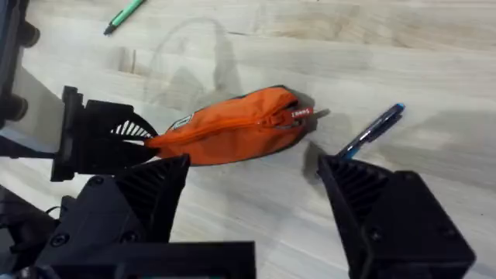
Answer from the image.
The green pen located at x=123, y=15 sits 53 cm from the camera.
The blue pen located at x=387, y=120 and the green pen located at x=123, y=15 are 49 cm apart.
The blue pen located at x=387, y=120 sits 33 cm from the camera.
